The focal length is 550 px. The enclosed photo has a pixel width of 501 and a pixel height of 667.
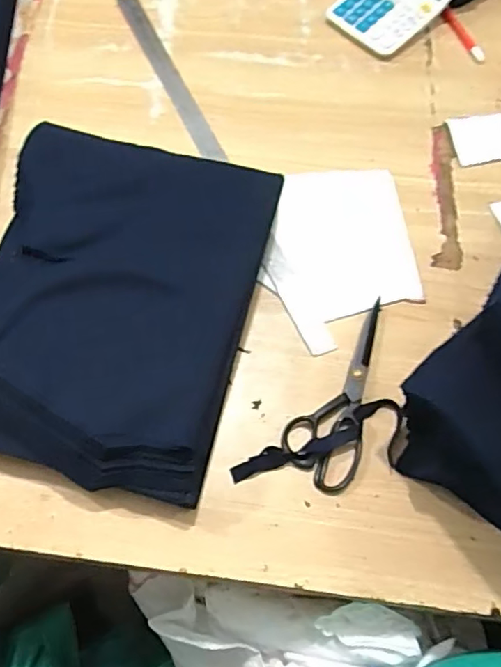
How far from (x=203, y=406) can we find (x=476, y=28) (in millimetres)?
758

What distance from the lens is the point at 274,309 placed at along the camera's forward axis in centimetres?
65.5

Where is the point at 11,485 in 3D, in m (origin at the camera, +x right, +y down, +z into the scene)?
(-0.244, 0.156, 0.521)

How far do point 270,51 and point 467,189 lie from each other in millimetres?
344

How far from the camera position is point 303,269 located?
0.680 meters

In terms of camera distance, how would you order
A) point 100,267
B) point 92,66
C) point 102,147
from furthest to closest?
point 92,66 > point 102,147 > point 100,267

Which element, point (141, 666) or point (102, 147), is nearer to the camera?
point (102, 147)

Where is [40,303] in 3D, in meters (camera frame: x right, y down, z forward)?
(-0.218, -0.030, 0.541)

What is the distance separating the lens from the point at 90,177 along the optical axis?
2.003ft

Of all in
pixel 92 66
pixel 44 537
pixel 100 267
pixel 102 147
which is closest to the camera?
pixel 44 537

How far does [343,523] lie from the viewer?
1.822 feet

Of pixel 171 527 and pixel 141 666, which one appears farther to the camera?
pixel 141 666

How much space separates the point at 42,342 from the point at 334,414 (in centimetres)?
31.1

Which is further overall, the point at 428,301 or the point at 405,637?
the point at 428,301

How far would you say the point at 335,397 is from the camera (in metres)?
0.602

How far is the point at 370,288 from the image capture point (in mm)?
678

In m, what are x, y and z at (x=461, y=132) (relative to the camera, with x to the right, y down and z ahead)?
(0.275, -0.266, 0.805)

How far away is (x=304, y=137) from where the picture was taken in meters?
0.772

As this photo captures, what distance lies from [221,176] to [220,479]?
33.6cm

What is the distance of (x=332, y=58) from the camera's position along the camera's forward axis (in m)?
0.849

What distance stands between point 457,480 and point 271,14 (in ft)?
2.387

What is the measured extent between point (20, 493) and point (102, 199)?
32.8cm

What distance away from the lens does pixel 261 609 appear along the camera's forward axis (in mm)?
599
